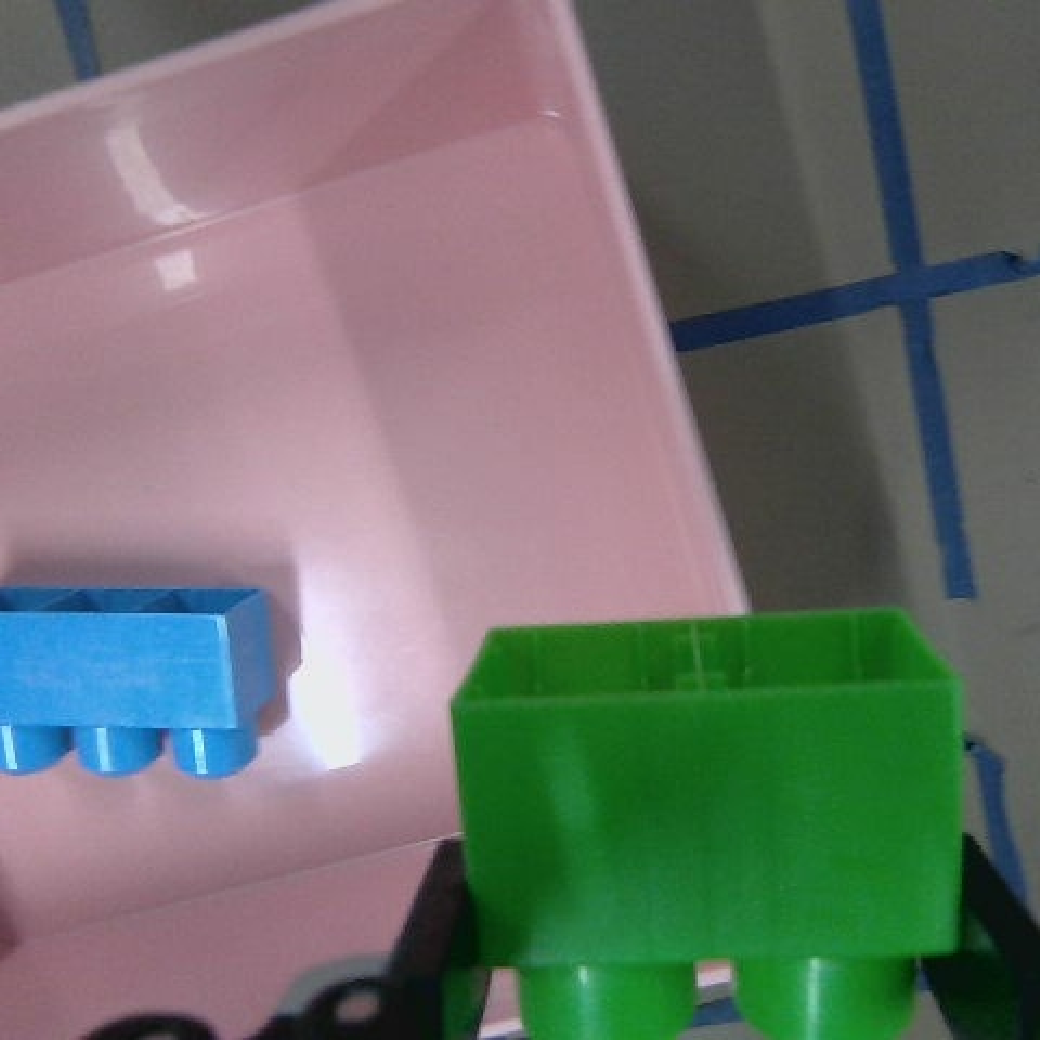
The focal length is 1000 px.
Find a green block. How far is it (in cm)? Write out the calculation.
Position in the image: (707, 789)
Edge pixels: (465, 826), (958, 802)
Size in the image = sqrt((958 - 465)^2 + (826 - 802)^2) = 494 px
Actual size ≈ 6.2 cm
Depth = focal length * actual size / size in the image = 1000 * 6.2 / 494 = 12.6 cm
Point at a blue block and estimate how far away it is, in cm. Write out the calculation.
Position in the image: (96, 672)
Edge pixels: (104, 775), (106, 591)
Size in the image = sqrt((106 - 104)^2 + (775 - 591)^2) = 184 px
Actual size ≈ 6.1 cm
Depth = focal length * actual size / size in the image = 1000 * 6.1 / 184 = 33.2 cm
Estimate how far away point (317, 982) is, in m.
0.292
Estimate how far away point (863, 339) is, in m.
0.322
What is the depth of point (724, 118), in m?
0.313
